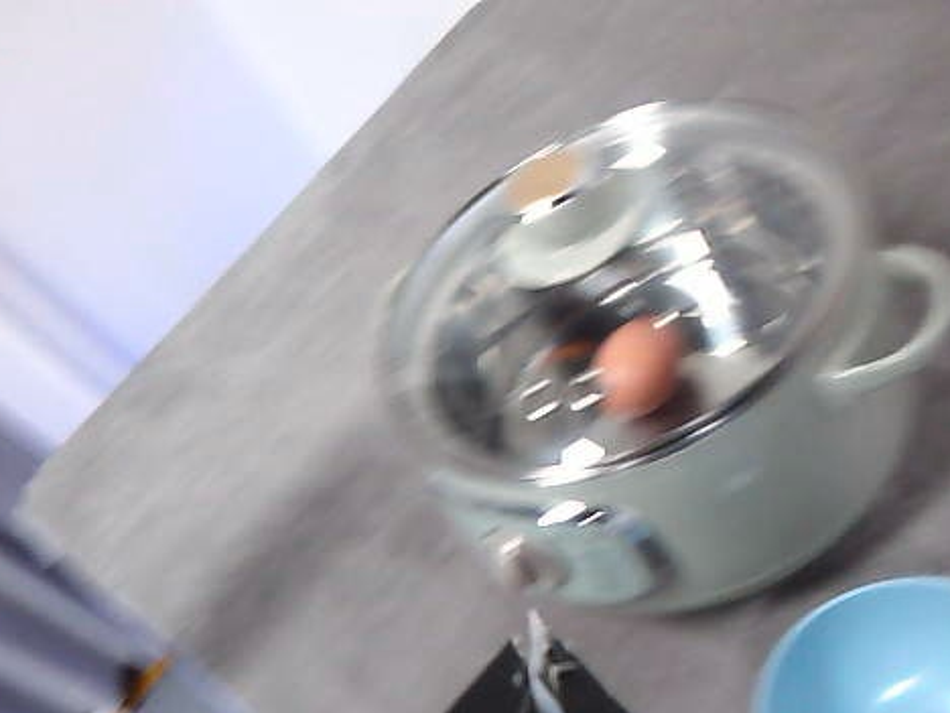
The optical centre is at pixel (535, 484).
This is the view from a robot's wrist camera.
What translation, in centimeters, carries the fingertip point onto the brown egg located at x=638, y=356? Express it along the camera axes: x right, y down, z forward. -> 5.2, -9.0, 32.6
Using camera axes x right, y down, z forward, what displacement in centimeters would take the gripper's fingertips to the lid? -> 5.5, -14.0, 37.6
